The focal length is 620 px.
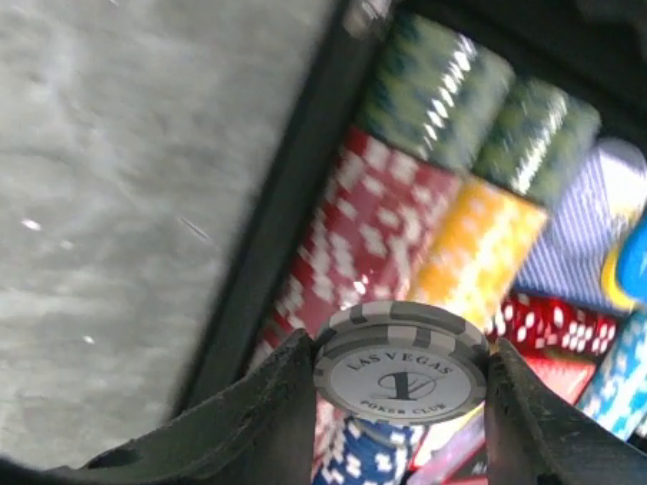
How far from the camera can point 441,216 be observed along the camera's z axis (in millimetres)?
191

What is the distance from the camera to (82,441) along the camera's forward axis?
0.236m

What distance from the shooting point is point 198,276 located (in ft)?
0.729

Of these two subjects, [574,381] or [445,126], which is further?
[574,381]

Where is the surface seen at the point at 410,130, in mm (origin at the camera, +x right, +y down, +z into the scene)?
(25, -32, 175)

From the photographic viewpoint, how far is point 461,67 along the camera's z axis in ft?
0.563

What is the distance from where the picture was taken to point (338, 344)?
13.0 cm

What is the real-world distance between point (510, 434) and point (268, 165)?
5.51 inches

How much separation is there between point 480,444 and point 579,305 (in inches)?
3.10

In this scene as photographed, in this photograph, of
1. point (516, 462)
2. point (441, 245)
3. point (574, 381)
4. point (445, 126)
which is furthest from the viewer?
point (574, 381)

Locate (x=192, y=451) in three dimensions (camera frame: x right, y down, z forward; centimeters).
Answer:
(-1.6, 2.7, 8.1)

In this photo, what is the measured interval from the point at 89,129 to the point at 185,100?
2.7 centimetres

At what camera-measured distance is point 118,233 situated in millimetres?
206

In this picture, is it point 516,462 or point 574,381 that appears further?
point 574,381

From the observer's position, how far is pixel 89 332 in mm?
218

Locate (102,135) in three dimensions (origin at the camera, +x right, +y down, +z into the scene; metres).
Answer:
(-0.062, -0.030, 0.191)

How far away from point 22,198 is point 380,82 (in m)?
0.106

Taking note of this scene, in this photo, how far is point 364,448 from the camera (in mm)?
232

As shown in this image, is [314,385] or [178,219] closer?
[314,385]

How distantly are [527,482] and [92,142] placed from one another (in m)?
0.159

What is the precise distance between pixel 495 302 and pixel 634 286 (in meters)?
0.085

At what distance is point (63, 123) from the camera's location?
18.6 centimetres

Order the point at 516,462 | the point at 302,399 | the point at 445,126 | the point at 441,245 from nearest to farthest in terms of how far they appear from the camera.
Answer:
the point at 516,462 → the point at 302,399 → the point at 445,126 → the point at 441,245
